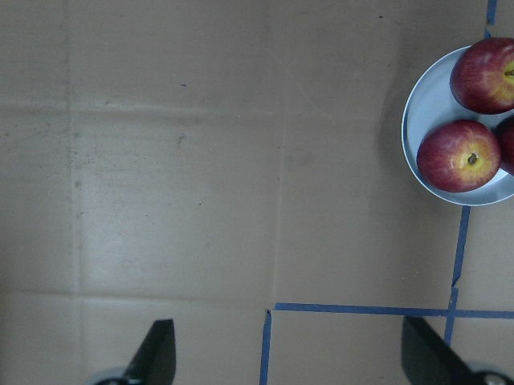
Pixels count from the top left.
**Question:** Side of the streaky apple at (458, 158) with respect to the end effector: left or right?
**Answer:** right

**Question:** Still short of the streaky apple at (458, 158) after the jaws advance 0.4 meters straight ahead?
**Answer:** No

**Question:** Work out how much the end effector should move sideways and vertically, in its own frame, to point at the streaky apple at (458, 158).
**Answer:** 0.193 meters right / 0.073 meters up

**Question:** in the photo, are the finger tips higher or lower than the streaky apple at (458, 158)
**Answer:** Lower

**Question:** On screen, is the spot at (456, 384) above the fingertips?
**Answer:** No

